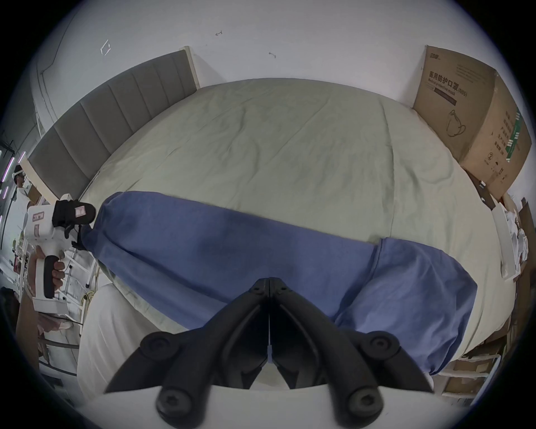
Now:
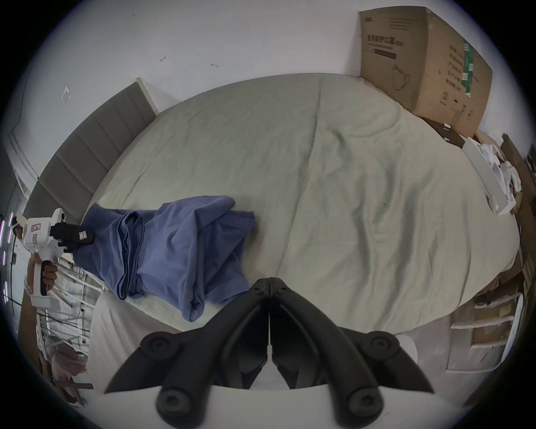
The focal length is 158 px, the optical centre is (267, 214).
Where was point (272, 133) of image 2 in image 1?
[351, 150]
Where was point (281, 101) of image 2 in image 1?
[350, 115]
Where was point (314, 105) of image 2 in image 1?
[384, 130]
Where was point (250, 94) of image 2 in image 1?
[312, 95]
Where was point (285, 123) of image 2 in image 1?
[361, 142]
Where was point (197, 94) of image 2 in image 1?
[246, 79]
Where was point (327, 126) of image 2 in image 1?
[400, 160]
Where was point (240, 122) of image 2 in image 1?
[310, 123]
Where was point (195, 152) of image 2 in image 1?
[256, 141]
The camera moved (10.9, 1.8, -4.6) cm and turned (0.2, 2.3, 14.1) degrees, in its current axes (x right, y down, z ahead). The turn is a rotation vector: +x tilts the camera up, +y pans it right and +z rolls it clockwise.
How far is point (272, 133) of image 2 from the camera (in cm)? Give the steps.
Same point in image 1: (351, 150)
Lens distortion: too large to triangulate
Depth: about 32.7 cm
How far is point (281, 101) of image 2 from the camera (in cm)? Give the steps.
Same point in image 1: (350, 115)
Lens distortion: too large to triangulate
Depth: about 43.2 cm
